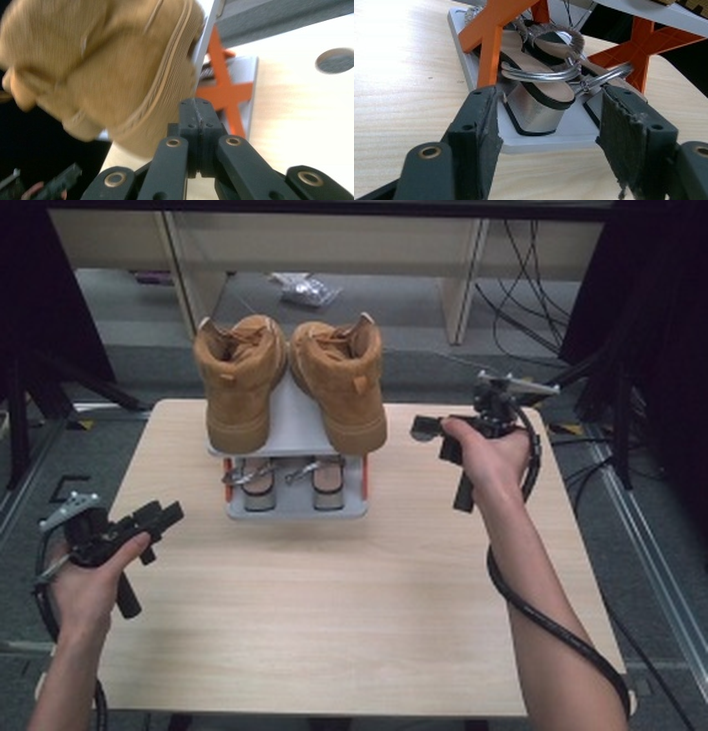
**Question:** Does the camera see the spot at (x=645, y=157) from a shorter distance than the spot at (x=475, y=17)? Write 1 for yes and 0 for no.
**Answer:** 1

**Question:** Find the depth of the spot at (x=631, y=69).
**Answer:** 31.9 cm

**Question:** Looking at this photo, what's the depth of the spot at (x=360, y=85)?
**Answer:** 23.8 cm

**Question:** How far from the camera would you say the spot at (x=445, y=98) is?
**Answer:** 27.3 cm

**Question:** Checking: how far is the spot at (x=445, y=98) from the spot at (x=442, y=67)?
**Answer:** 5.2 cm

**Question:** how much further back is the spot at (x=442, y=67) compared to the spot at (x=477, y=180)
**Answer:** 22.9 cm

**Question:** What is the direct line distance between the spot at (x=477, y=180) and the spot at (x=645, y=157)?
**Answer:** 4.7 cm

